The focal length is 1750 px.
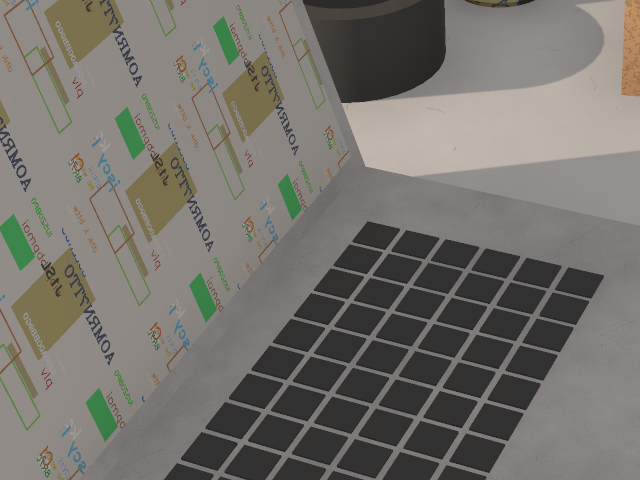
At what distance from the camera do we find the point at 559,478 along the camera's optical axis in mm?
646

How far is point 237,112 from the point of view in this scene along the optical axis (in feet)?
2.439

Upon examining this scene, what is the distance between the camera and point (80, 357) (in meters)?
0.654

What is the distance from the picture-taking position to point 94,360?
0.660 m

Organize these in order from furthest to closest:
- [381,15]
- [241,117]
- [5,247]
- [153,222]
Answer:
[381,15]
[241,117]
[153,222]
[5,247]

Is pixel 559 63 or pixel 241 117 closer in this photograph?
pixel 241 117

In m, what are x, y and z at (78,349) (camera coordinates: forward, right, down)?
(0.653, -0.090, 0.041)

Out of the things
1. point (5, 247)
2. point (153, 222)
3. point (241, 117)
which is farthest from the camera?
point (241, 117)

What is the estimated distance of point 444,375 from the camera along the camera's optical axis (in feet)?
2.290

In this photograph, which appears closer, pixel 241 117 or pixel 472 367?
pixel 472 367

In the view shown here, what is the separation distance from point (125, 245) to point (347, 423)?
0.362 ft

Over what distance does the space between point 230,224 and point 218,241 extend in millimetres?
11

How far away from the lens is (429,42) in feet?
2.948

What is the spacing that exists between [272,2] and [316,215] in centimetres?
9.8

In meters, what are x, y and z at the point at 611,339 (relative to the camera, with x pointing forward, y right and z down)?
(0.709, 0.118, 0.040)

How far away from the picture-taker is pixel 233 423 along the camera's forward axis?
26.82 inches

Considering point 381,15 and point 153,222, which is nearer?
point 153,222

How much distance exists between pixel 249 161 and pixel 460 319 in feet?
0.372

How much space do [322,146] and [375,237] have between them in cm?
5.2

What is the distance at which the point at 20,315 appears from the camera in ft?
2.060

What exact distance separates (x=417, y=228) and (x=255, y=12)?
12.0cm

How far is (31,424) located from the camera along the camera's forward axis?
630mm

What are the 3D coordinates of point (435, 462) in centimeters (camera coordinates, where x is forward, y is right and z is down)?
(65.6, 4.3, 8.3)
